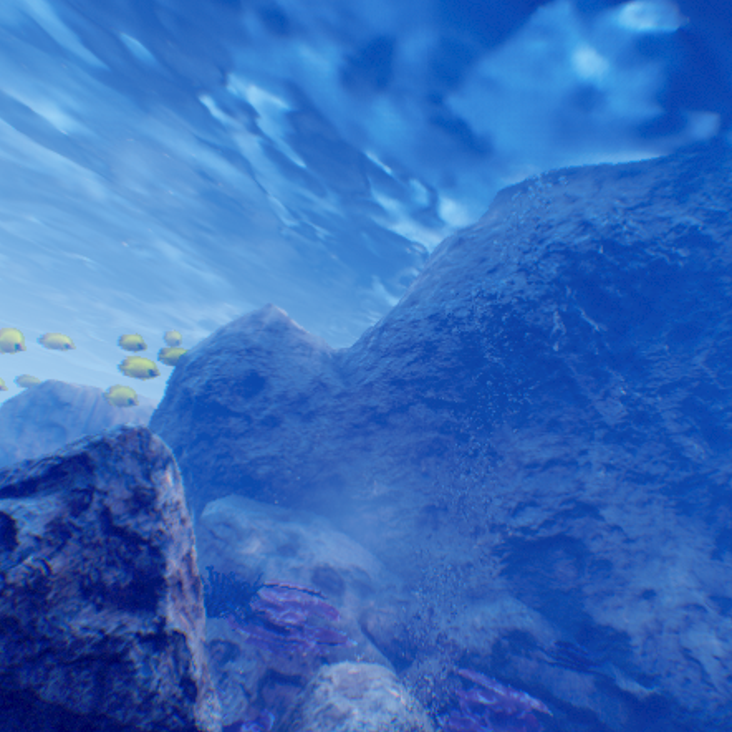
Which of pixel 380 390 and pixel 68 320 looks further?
pixel 68 320

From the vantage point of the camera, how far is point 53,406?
41.2ft

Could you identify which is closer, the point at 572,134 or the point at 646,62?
the point at 646,62

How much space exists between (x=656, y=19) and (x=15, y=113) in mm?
15149

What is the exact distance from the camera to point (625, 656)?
7213 millimetres

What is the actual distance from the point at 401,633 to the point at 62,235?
20.5 meters

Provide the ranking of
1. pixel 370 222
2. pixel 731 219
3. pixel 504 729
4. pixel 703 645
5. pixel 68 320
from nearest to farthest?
pixel 504 729, pixel 703 645, pixel 731 219, pixel 370 222, pixel 68 320

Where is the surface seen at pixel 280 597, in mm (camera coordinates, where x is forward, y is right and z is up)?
(6740, -1034, -2887)

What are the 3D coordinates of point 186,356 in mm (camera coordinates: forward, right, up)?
(10815, -3480, 179)

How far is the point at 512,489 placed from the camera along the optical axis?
28.4 ft

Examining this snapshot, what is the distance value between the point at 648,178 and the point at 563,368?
412cm

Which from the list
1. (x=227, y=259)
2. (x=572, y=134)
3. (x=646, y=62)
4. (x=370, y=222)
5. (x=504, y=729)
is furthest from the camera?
(x=227, y=259)

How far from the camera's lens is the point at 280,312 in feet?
35.3

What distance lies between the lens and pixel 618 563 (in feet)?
26.3

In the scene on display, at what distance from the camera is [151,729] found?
4.34 meters

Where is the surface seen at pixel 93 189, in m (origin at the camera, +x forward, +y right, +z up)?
(17.43, -8.40, 5.51)

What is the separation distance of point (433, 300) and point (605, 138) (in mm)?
4591

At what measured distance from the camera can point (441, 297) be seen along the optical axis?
977 centimetres

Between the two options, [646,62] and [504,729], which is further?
[646,62]

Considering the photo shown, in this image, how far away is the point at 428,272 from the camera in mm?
10402

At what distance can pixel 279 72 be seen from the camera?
1068cm

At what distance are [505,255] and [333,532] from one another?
5.90m

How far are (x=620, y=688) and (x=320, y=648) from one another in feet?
13.5
